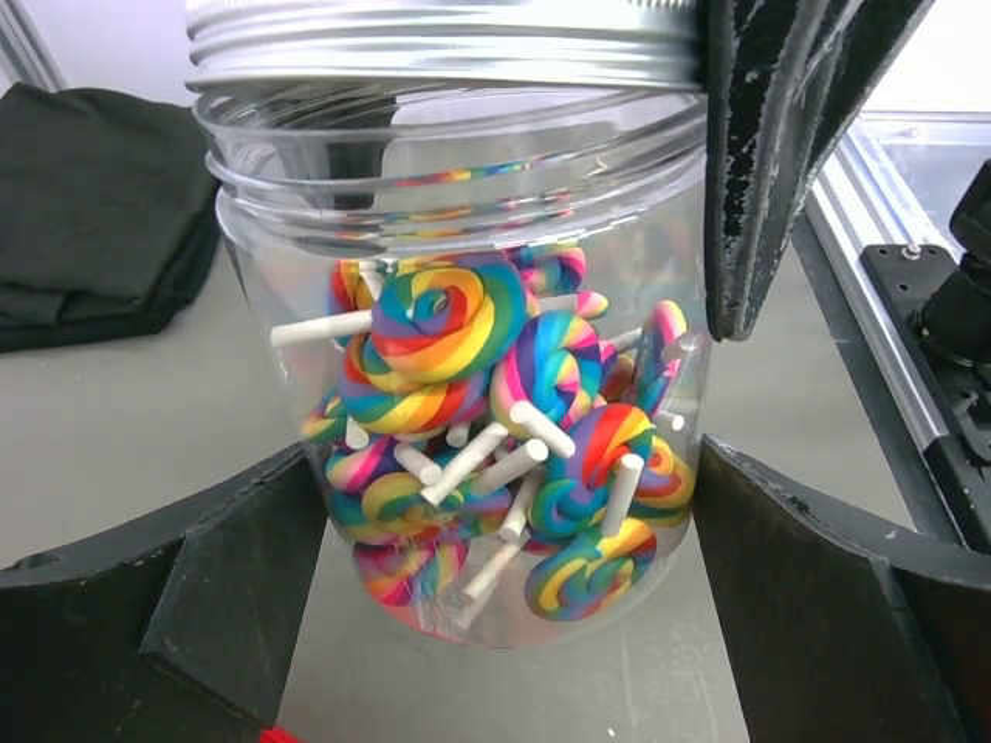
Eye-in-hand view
The round silver lid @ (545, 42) lies roughly 4.0 inches from the fingertips.
Measured at the fingertips, my distance to the candy-filled jar is 2.9 inches.
